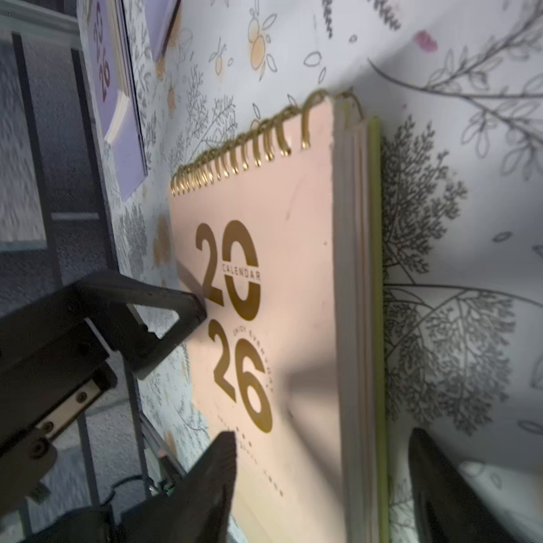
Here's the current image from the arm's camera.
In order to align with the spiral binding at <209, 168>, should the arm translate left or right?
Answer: The spiral binding at <209, 168>? left.
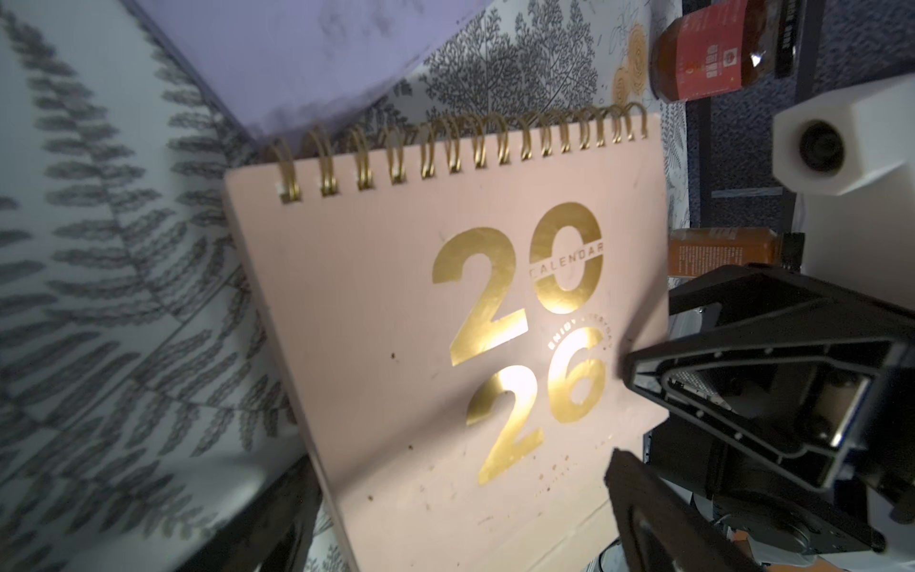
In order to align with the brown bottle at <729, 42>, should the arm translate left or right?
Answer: The brown bottle at <729, 42>? right.
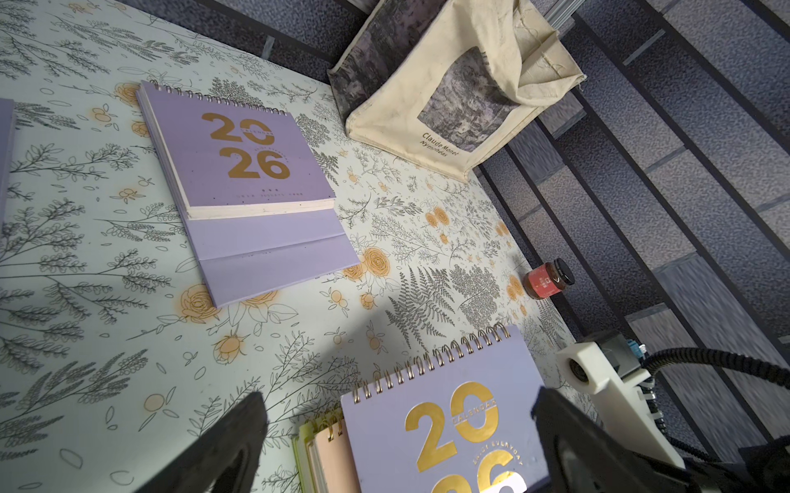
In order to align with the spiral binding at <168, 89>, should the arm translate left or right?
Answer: The spiral binding at <168, 89>? left.
